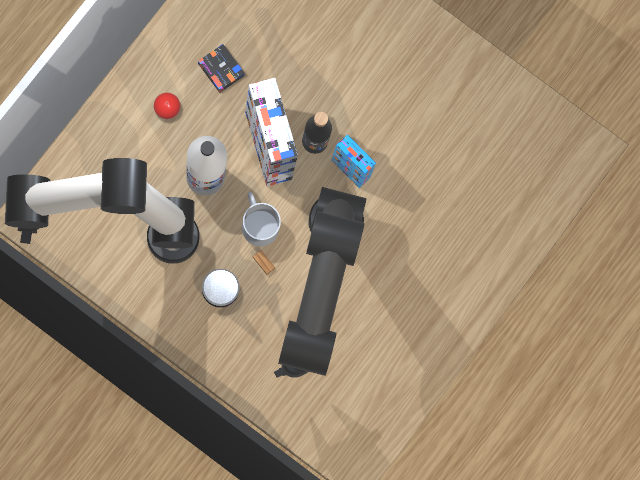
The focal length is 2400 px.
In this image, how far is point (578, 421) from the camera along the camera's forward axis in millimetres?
6096

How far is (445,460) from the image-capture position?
6.057 m

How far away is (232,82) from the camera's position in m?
5.517

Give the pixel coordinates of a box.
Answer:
(271, 132)

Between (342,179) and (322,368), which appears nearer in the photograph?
(322,368)

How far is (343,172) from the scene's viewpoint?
5.512m

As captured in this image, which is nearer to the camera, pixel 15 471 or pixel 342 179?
pixel 342 179

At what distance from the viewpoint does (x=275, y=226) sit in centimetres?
547.9

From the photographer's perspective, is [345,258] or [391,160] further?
[391,160]

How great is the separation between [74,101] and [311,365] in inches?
47.35

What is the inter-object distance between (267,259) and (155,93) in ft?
1.528

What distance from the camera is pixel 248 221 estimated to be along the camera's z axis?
5.477 metres

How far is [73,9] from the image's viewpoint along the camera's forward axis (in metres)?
6.205

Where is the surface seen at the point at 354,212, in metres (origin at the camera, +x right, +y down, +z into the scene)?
(0.077, -0.061, 5.337)

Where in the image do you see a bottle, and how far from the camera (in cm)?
[317,133], 535.8 cm

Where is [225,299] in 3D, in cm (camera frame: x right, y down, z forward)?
(-21.3, 13.4, 541.1)

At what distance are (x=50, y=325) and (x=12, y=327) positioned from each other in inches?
11.49

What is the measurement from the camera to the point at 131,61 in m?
5.531

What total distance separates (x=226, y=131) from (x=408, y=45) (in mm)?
471
